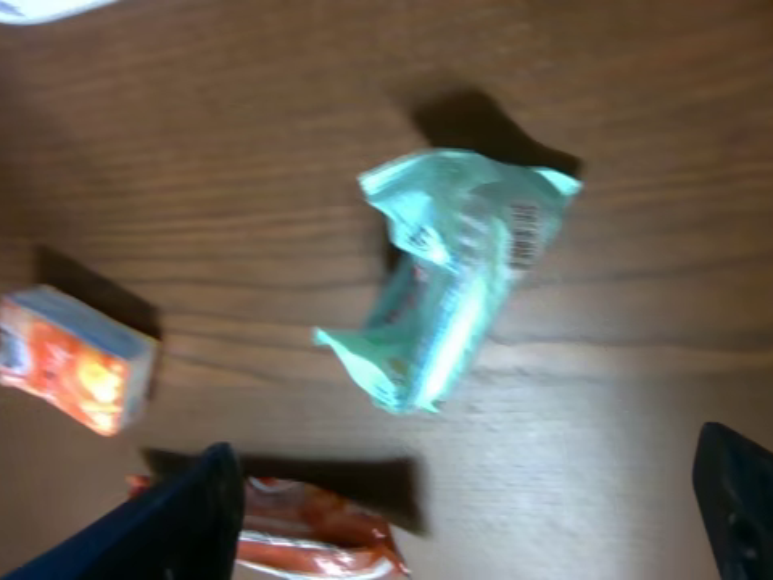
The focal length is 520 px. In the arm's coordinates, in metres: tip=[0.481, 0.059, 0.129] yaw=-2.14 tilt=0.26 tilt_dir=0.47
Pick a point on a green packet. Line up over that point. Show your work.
Green packet: at (471, 208)
Where the gripper would land: (527, 275)
Error right in the image ≈ -0.016 m
Error up in the image ≈ 0.035 m
Image right, in the arm's axes = (cos(yaw), sin(yaw)) = (cos(-2.14), sin(-2.14)) = (-0.539, -0.842)
Image up, in the arm's axes = (-sin(yaw), cos(yaw)) = (0.842, -0.539)
Move = error right · image right + error up · image up = -0.016 · (-0.539, -0.842) + 0.035 · (0.842, -0.539) = (0.038, -0.005) m
Goal = tip + move = (0.481, 0.059) + (0.038, -0.005) = (0.519, 0.054) m
Length of the move = √(0.038² + (-0.005)²) = 0.038 m
Lined up before the move (within 0.02 m)? 0.038 ≥ 0.02, so no
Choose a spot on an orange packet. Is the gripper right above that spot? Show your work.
Orange packet: at (74, 356)
Where the gripper would land: (527, 275)
Error right in the image ≈ -0.216 m
Error up in the image ≈ -0.047 m
Image right, in the arm's axes = (cos(yaw), sin(yaw)) = (cos(-2.14), sin(-2.14)) = (-0.539, -0.842)
Image up, in the arm's axes = (-sin(yaw), cos(yaw)) = (0.842, -0.539)
Move = error right · image right + error up · image up = -0.216 · (-0.539, -0.842) + (-0.047) · (0.842, -0.539) = (0.077, 0.207) m
Goal = tip + move = (0.481, 0.059) + (0.077, 0.207) = (0.558, 0.266) m
Length of the move = √(0.077² + 0.207²) = 0.221 m
Lined up (within 0.02 m)? 0.221 ≥ 0.02, so no
